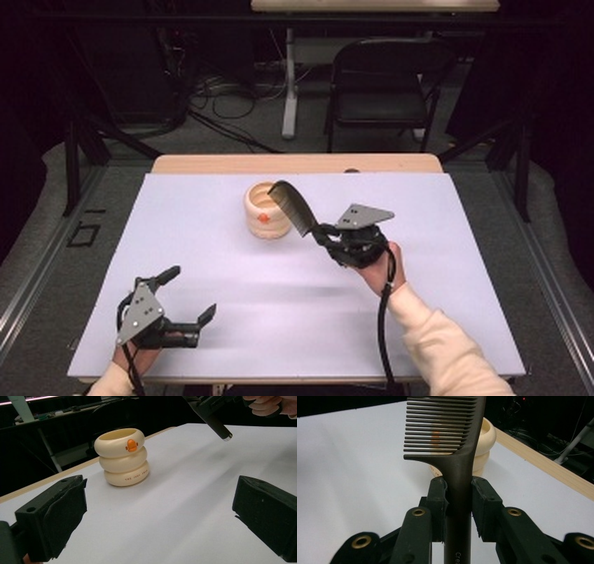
How much farther off is the cream ringed duck-face holder at (484, 441) than the dark plastic comb at (456, 448)? Close to 13.0 cm.
How much farther off is the point at (553, 415) than the point at (400, 473)? Close to 103.3 cm.
How much farther off is the point at (510, 443) than the point at (331, 495)? Close to 19.3 cm.
How much farther off is the point at (327, 416) than the point at (372, 525)? Close to 17.7 cm.
how far away is the point at (332, 541) from the camera in this shot I'd estimate 18.9 cm.
